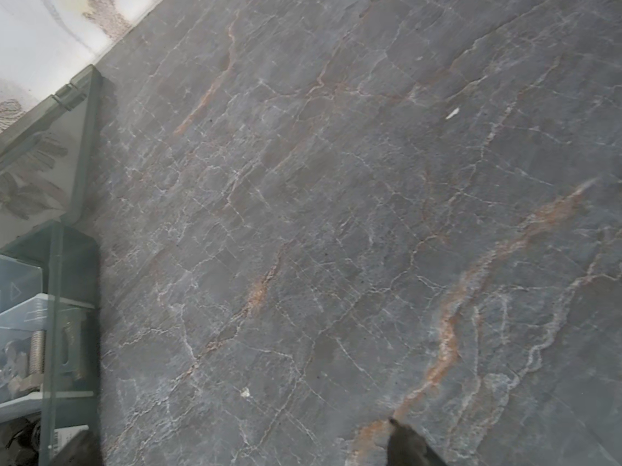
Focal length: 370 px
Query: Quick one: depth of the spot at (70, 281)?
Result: 26.3 cm
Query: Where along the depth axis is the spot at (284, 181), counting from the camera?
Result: 26.6 cm
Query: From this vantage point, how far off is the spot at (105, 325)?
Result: 28.0 cm
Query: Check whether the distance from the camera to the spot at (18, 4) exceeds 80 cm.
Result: no
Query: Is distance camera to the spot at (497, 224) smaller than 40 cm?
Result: yes
